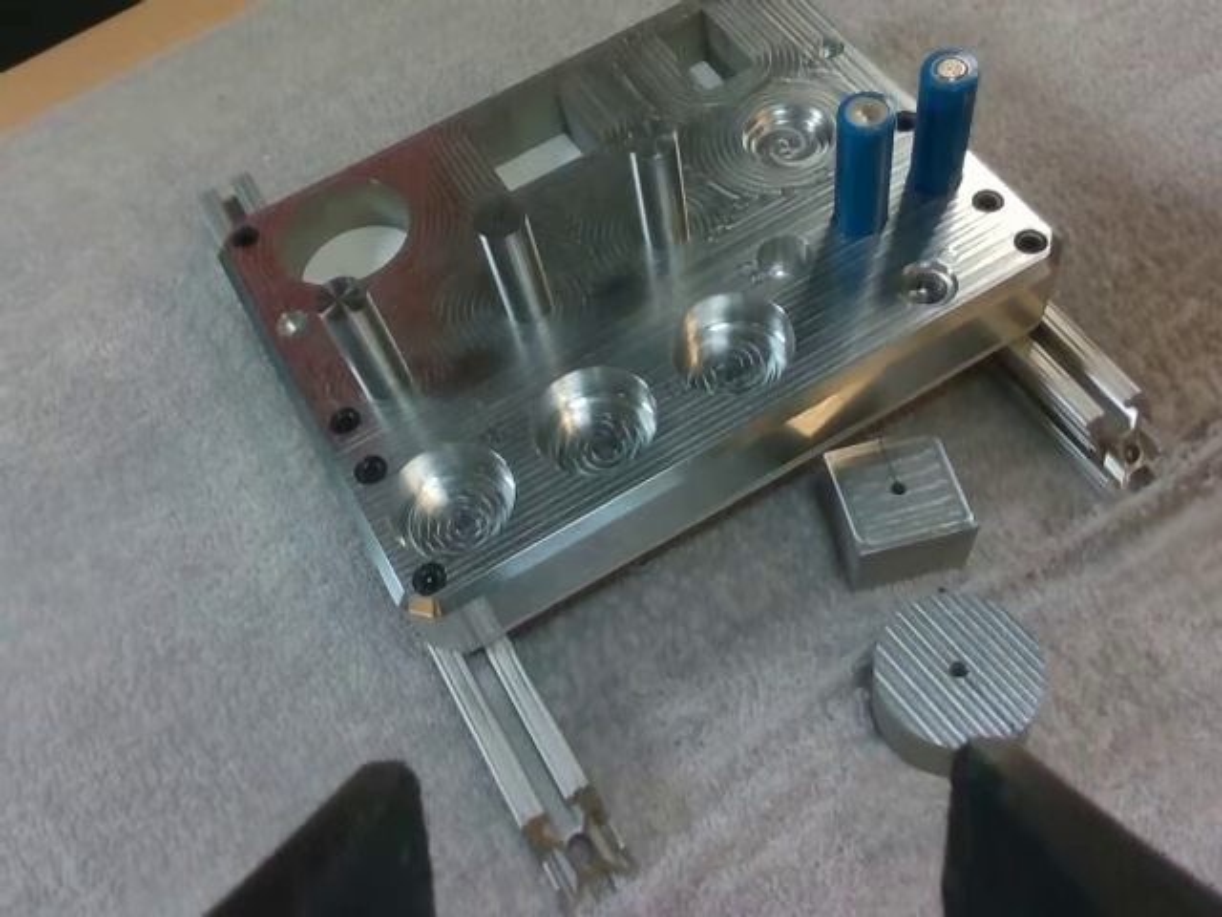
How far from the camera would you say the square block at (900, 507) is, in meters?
~0.37 m

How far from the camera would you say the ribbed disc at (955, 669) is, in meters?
~0.35 m

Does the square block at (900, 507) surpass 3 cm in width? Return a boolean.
true

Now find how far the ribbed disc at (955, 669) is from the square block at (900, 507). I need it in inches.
~2 in

